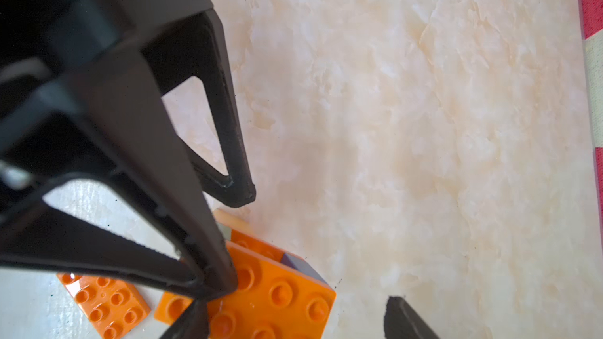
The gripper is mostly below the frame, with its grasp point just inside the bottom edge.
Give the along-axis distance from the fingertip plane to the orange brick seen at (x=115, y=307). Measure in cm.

Approx. 6.9 cm.

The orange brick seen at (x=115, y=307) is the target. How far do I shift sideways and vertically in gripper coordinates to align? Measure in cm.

The gripper should go 13.6 cm left and 9.1 cm down.

